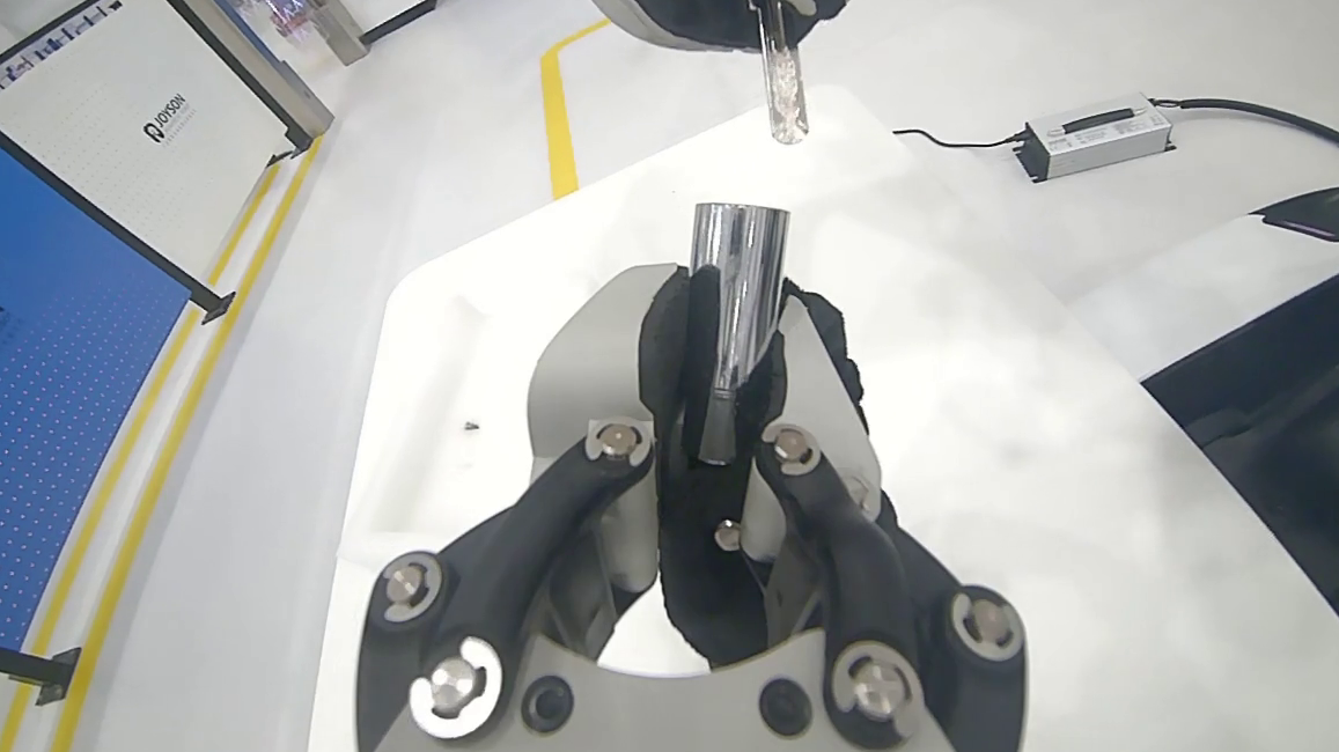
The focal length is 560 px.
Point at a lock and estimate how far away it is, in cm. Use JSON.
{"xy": [743, 253], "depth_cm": 10.4}
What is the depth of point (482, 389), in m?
0.50
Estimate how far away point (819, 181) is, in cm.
53.1
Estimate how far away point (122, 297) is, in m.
2.02
